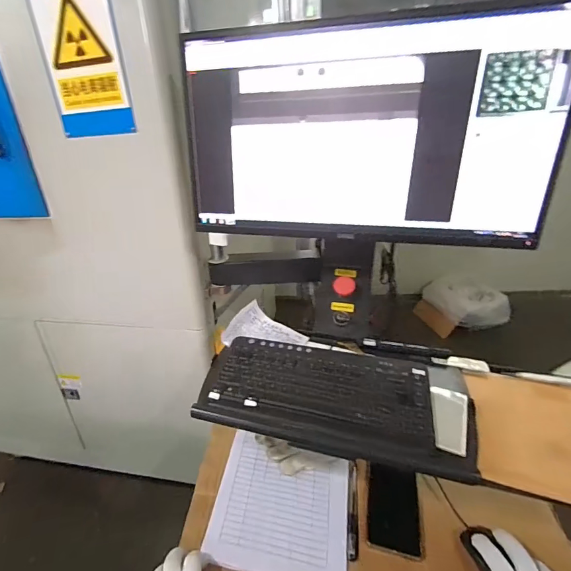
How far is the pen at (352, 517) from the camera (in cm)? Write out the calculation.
Edges: (353, 461), (352, 561)
Actual span parallel to the image plane ~ 16.3 cm
Apparent span = sqrt((353 - 352)**2 + (561 - 461)**2) = 100 px
Focal length ~ 380 px
Depth = focal length * actual span / apparent span = 380 * 16.3 / 100 = 61.9 cm
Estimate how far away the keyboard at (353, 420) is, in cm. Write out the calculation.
Edges: (205, 377), (476, 431)
Actual span parallel to the image plane ~ 42.6 cm
Apparent span = sqrt((476 - 205)**2 + (431 - 377)**2) = 276 px
Depth = focal length * actual span / apparent span = 380 * 42.6 / 276 = 58.7 cm
